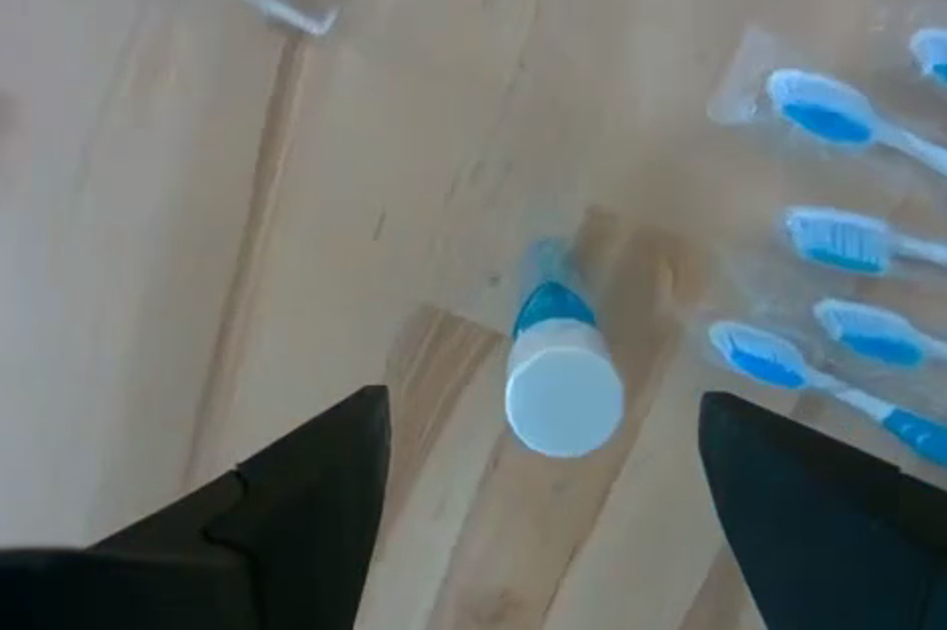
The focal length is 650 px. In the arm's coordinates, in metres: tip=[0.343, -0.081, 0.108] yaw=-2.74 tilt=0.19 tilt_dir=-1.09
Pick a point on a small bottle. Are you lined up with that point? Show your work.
Small bottle: at (564, 390)
Going straight down, the gripper lands at: (539, 378)
Error right in the image ≈ 0.006 m
Error up in the image ≈ -0.002 m
Image right, in the arm's axes = (cos(yaw), sin(yaw)) = (cos(-2.74), sin(-2.74)) = (-0.920, -0.391)
Image up, in the arm's axes = (-sin(yaw), cos(yaw)) = (0.391, -0.920)
Move = error right × image right + error up × image up = 0.006 × (-0.920, -0.391) + (-0.002) × (0.391, -0.920) = (-0.006, -0.001) m
New position = tip + move = (0.343, -0.081) + (-0.006, -0.001) = (0.337, -0.082) m
Distance to move = √((-0.006)² + (-0.001)²) = 0.006 m
Lined up (within 0.02 m)? 0.006 < 0.02, so yes
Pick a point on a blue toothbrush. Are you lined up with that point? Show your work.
Blue toothbrush: at (759, 354)
Going straight down, the gripper lands at: (539, 378)
Error right in the image ≈ 0.089 m
Error up in the image ≈ -0.021 m (measured in the arm's xy plane; from this camera angle, the point appears above the landing spot)
Image right, in the arm's axes = (cos(yaw), sin(yaw)) = (cos(-2.74), sin(-2.74)) = (-0.920, -0.391)
Image up, in the arm's axes = (-sin(yaw), cos(yaw)) = (0.391, -0.920)
Move = error right × image right + error up × image up = 0.089 × (-0.920, -0.391) + (-0.021) × (0.391, -0.920) = (-0.090, -0.015) m
New position = tip + move = (0.343, -0.081) + (-0.090, -0.015) = (0.253, -0.096) m
Distance to move = √((-0.090)² + (-0.015)²) = 0.091 m
Lined up (within 0.02 m)? 0.091 ≥ 0.02, so no
